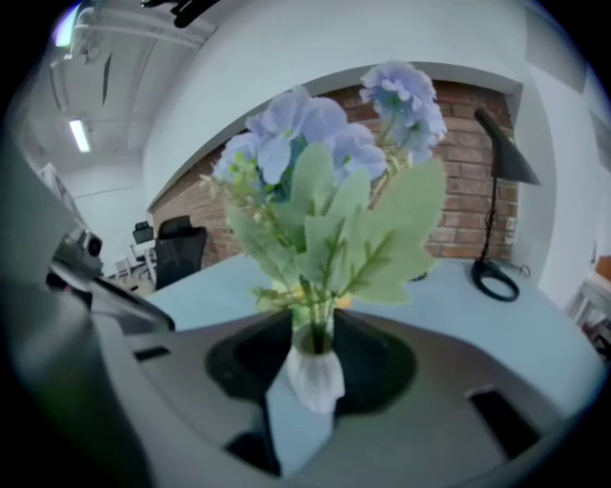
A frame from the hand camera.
distance from the surface at [317, 231] to the surface at [184, 155]? Roughly is fine.
roughly 142 centimetres
For this image, is the surface at [223, 316] less than 20 centimetres away from the camera?
no
I need the actual distance from the surface at [228, 313] to the surface at [392, 314], not the on-screen one. Roughly is fine.
approx 36 centimetres
Identify whichever of the surface at [184, 155] and the surface at [317, 231] lies farther from the camera.
The surface at [184, 155] is more distant.
